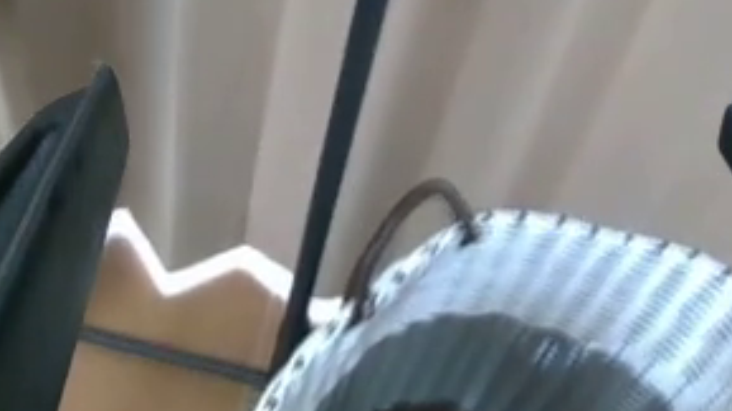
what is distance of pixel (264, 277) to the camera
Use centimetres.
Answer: 109.5
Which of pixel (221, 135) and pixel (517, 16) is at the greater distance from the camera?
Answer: pixel (221, 135)
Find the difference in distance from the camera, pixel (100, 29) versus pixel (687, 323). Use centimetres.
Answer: 18.4
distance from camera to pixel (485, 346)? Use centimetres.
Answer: 80.5
